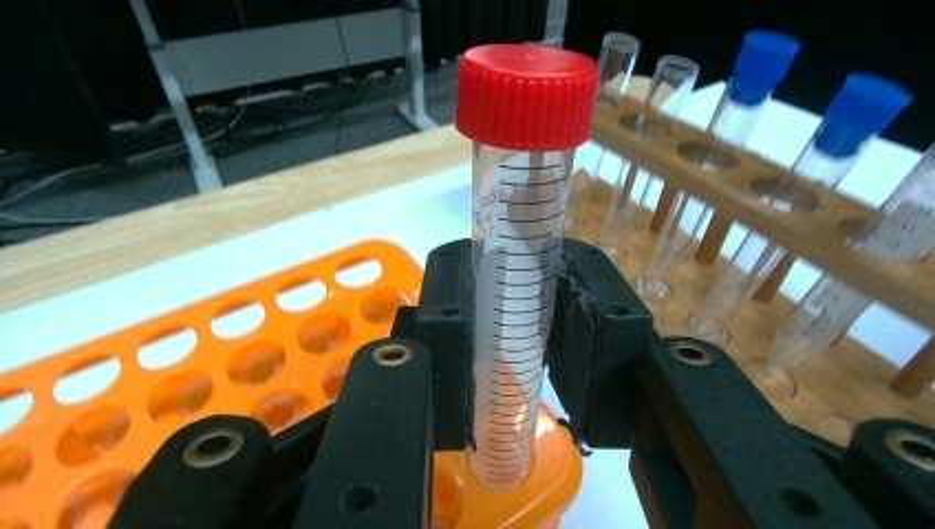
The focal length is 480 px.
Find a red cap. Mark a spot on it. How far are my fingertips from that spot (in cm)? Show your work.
Where the fingertips would meet: at (508, 297), depth ~ 11.4 cm
Red cap: at (528, 82), depth ~ 5.5 cm
Ahead = object depth - fingertip depth = 5.5 - 11.4 = -5.9 cm
Right of the fingertips ~ -0.3 cm
Down from the fingertips ~ -2.8 cm
Distance = sqrt(ahead**2 + right**2 + down**2) = sqrt((-5.9)**2 + (-0.3)**2 + (-2.8)**2) = 6.5 cm
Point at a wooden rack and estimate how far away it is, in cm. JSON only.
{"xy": [847, 389], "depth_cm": 18.3}
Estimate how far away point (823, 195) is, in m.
0.153
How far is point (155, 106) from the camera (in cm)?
178.3
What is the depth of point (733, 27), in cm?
97.3
